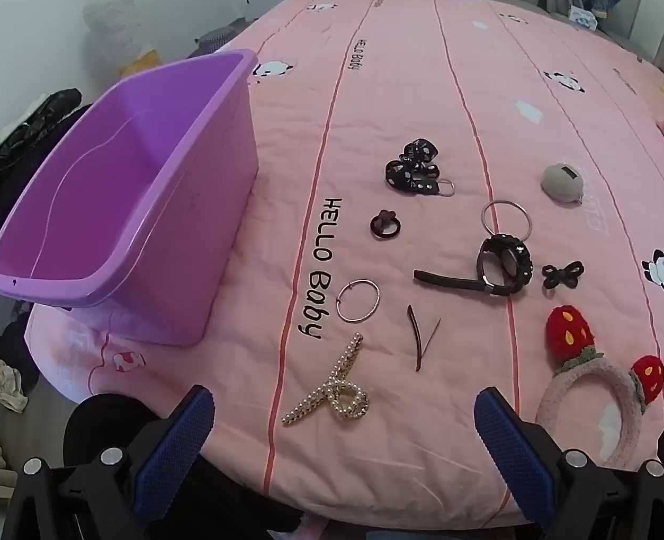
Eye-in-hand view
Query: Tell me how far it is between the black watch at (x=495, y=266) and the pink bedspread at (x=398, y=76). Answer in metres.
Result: Around 0.48 metres.
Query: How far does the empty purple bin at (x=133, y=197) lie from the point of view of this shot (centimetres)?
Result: I'd estimate 45 centimetres.
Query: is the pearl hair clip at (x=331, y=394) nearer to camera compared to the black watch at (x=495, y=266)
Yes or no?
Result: yes
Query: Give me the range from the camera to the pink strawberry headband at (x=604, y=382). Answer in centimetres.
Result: About 26 centimetres.
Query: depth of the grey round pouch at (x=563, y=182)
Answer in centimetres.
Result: The grey round pouch at (x=563, y=182) sits about 37 centimetres away.
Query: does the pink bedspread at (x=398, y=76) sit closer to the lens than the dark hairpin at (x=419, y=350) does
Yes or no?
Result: no
